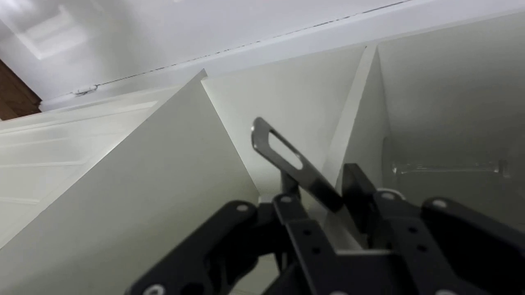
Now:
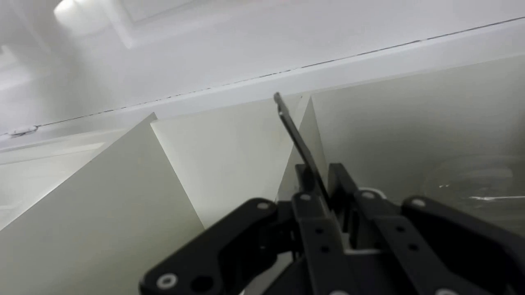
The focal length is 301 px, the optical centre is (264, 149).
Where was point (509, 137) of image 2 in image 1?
out of view
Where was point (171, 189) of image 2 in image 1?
[223, 148]
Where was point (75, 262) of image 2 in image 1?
[139, 216]
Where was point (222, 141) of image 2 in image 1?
[274, 99]
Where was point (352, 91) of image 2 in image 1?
[429, 37]
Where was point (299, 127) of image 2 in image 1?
[365, 82]
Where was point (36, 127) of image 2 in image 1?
[96, 86]
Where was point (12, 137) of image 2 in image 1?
[76, 96]
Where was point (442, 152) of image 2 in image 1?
out of view
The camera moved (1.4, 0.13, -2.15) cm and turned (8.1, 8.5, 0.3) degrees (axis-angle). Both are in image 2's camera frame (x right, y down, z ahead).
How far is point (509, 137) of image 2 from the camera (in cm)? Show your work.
Match in image 1: out of view, so can't triangulate
Estimated depth ≈ 35.1 cm
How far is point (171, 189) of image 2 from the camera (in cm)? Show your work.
Match in image 1: (223, 148)
Lens distortion: small
With the camera's turn undone = (223, 148) rotated by (-8.1, -8.5, -0.3) degrees = (176, 192)
Shift in x = 176 - 171 = 5 px, too small to triangulate
Estimated depth ≈ 48.9 cm
